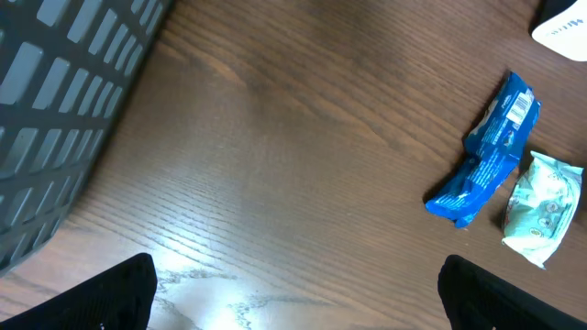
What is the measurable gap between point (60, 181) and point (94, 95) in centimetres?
7.0

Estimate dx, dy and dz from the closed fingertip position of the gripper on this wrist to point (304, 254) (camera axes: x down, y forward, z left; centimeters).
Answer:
(5.9, 21.6, -1.1)

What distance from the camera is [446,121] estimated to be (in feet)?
1.086

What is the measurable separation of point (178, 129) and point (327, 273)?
211 mm

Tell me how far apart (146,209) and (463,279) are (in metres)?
0.272

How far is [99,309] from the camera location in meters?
0.072

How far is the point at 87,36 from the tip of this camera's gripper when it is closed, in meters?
0.178

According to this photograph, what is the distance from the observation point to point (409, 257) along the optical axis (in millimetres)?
334

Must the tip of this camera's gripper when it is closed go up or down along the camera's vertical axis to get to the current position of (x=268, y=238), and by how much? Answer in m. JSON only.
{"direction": "down", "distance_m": 0.041}

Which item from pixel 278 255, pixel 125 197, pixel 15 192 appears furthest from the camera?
pixel 278 255

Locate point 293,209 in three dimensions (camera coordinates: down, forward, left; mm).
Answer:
(45, 306, 2)

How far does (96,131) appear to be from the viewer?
9.47 inches

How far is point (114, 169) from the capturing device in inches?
10.74

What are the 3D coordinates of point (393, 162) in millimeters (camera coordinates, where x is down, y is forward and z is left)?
(-3, 323, -107)

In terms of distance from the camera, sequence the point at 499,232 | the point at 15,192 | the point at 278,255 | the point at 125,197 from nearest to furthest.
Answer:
the point at 15,192 → the point at 125,197 → the point at 278,255 → the point at 499,232

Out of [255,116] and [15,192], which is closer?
[15,192]

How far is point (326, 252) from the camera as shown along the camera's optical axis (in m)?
0.316

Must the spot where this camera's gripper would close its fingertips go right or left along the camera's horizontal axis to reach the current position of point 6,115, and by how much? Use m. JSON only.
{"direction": "left", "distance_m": 0.133}

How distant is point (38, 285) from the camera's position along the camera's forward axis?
0.268 meters

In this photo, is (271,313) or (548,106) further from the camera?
(548,106)

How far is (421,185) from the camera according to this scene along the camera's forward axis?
1.085 feet

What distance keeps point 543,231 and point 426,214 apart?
0.395 ft

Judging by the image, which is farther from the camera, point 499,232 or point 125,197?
point 499,232

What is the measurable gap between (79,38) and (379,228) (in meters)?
0.301

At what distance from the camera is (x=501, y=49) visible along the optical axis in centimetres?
33.9

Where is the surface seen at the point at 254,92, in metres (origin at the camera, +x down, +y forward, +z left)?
(-0.072, 0.291, 0.039)

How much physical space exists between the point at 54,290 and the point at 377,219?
32.0 centimetres
